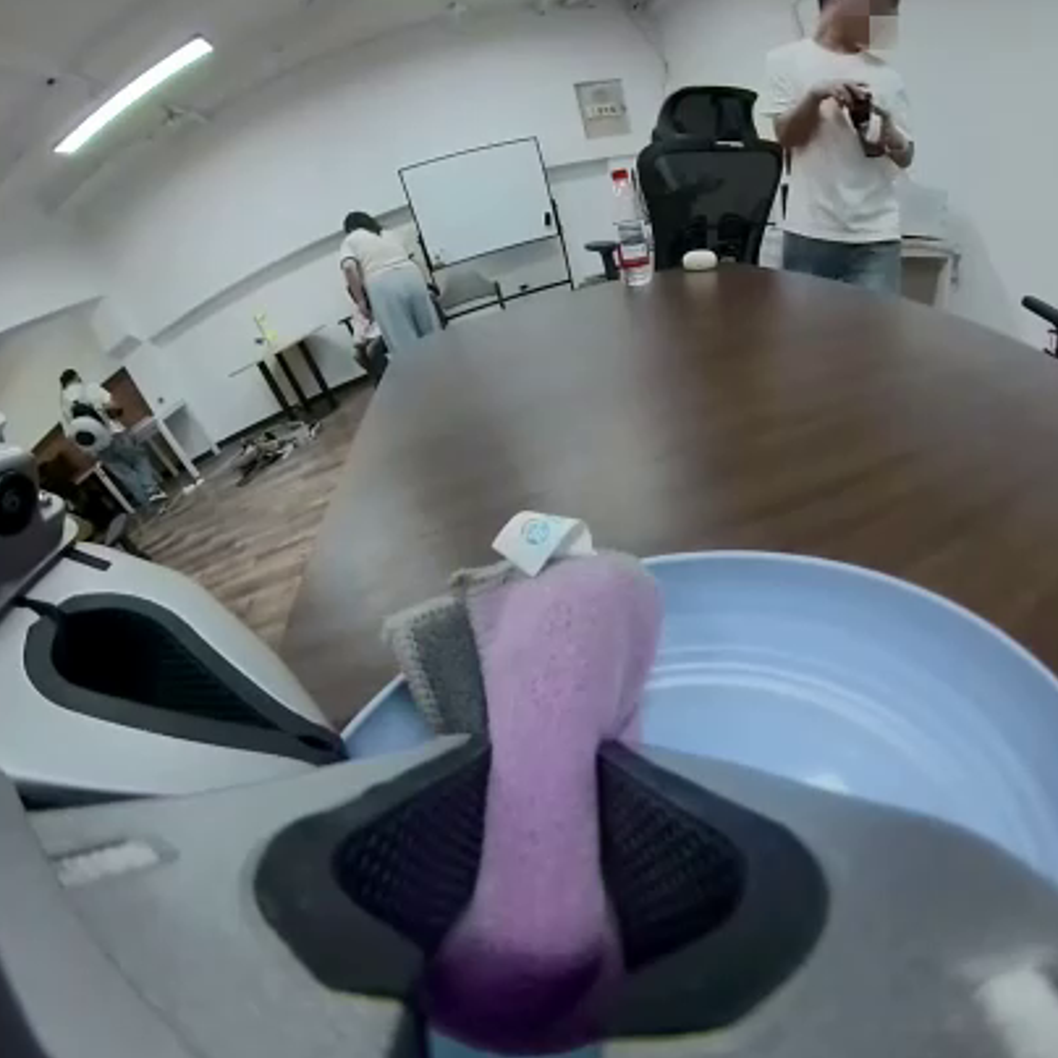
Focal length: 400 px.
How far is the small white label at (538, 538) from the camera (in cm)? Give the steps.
Actual size ~ 2.7 cm
Opposite edges: (501, 554), (581, 521)
Size in the image = sqrt((581 - 501)**2 + (554 - 521)**2) = 87 px
Depth = focal length * actual size / size in the image = 400 * 2.7 / 87 = 12.4 cm
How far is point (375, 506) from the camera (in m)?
0.29
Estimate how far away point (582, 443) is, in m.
0.28
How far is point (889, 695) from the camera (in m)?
0.10
